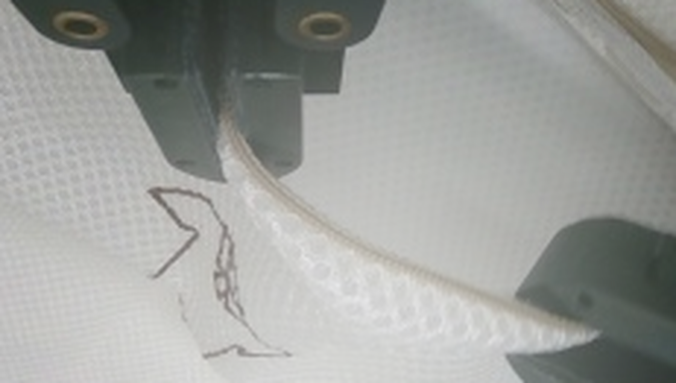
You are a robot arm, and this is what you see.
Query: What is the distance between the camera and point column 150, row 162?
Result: 18 centimeters
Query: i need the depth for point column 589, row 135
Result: 17 centimeters
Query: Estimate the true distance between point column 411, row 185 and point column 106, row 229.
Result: 9 centimeters
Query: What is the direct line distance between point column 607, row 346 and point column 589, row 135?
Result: 9 centimeters
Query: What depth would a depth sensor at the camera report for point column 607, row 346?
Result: 10 centimeters
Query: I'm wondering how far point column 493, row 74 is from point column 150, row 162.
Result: 10 centimeters
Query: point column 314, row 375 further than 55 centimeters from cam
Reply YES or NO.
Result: NO
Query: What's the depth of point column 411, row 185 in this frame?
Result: 19 centimeters
